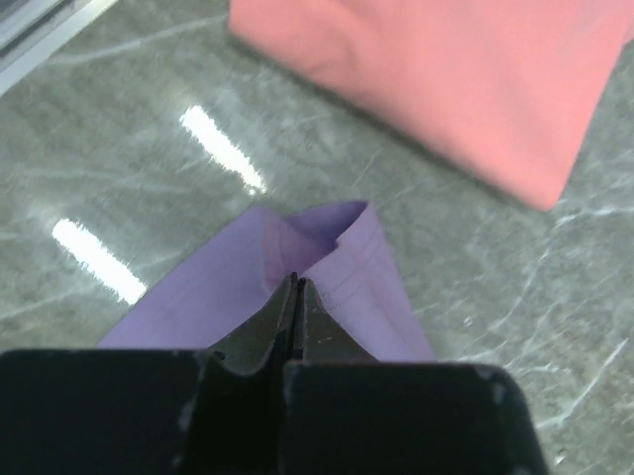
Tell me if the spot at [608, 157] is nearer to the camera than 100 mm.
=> nope
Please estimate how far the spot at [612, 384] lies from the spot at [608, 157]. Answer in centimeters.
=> 21.0 cm
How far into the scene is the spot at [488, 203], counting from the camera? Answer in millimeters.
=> 300 mm
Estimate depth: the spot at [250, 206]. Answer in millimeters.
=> 256 mm
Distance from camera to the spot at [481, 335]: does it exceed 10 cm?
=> yep
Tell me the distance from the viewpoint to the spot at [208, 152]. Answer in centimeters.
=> 24.5 cm
